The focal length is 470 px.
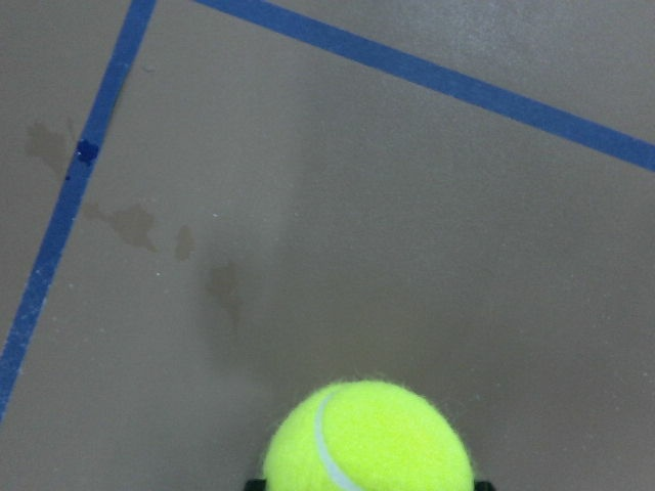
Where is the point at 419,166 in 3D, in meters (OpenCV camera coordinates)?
(0.038, -0.032, 0.195)

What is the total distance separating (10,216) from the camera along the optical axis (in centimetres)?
20.2

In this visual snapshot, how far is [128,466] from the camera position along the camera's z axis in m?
0.202

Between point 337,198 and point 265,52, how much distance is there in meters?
0.068

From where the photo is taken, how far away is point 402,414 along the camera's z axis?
0.146m

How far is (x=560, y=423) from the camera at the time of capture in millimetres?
195

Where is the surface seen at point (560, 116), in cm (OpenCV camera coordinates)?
(9.5, -5.2, 19.3)

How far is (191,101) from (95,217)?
6.4 centimetres

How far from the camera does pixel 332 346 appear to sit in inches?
7.78

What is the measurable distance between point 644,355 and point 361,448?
0.135m

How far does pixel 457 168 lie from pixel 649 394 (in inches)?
4.82

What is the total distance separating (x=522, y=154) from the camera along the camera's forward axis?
19.4cm

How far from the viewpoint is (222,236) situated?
19.9cm

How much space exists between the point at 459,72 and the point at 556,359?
12.5 cm

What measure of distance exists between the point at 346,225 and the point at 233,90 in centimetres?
7.4

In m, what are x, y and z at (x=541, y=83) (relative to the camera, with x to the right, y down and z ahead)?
(0.088, -0.066, 0.193)

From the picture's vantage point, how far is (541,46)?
0.193 metres

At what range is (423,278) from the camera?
196 millimetres
